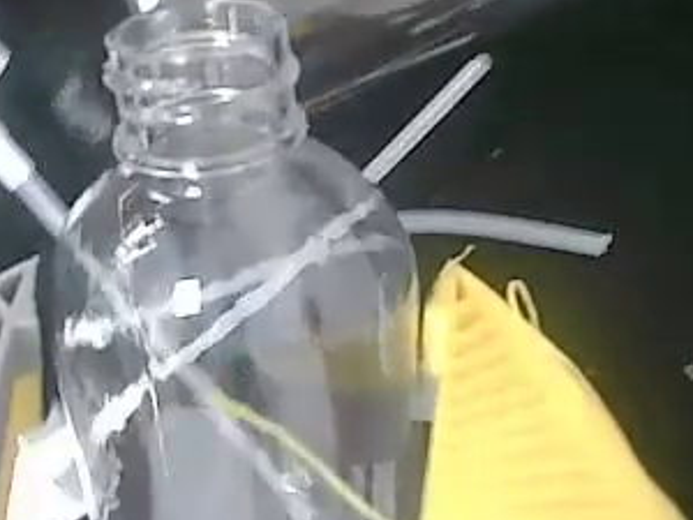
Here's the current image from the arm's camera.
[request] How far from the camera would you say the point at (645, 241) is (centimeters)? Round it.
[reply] 22
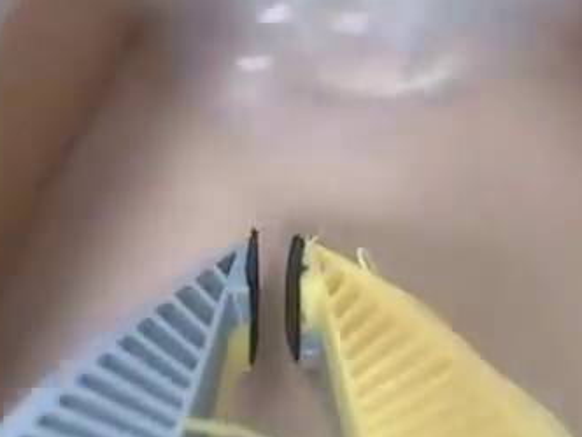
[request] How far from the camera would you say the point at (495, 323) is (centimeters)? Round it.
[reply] 17
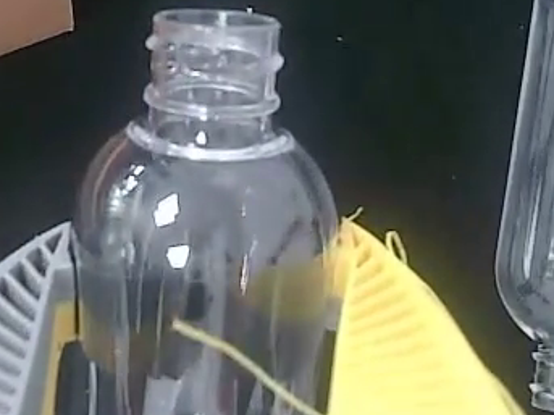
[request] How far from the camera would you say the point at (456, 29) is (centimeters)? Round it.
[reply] 27
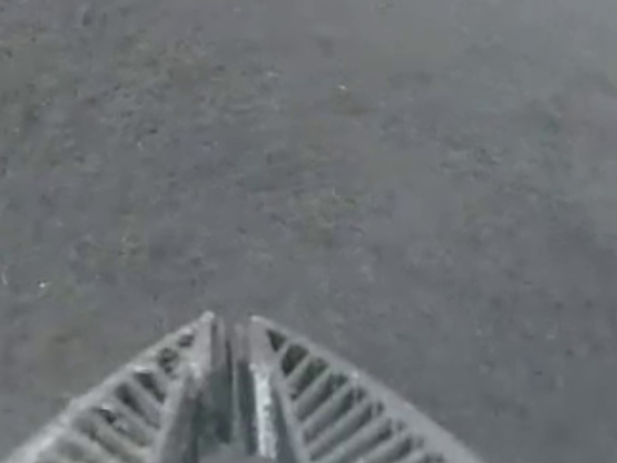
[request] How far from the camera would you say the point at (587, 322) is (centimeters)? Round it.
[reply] 22
